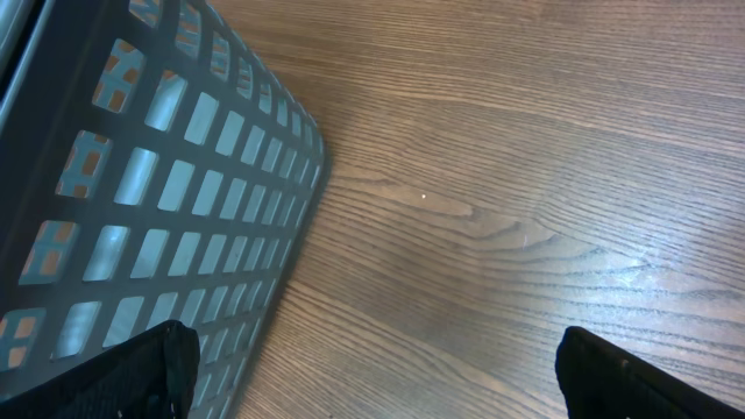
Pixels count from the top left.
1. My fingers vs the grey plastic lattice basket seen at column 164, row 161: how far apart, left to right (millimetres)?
Probably 98 millimetres left.
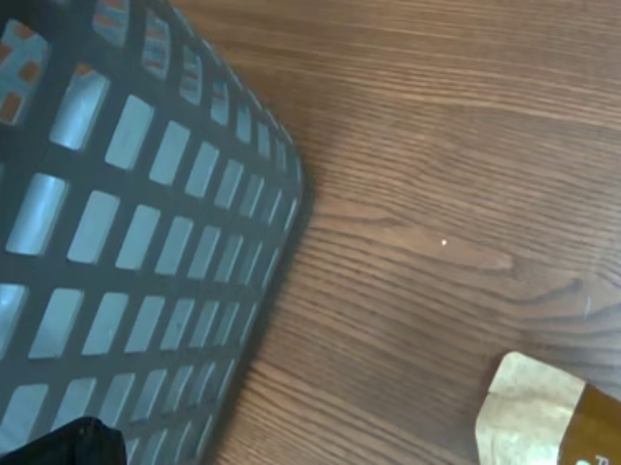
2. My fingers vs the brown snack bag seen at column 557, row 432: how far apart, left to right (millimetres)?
Probably 91 millimetres right.
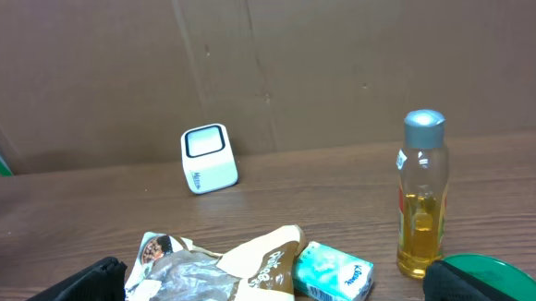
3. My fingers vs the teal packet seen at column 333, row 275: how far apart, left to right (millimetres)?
Probably 49 millimetres right.
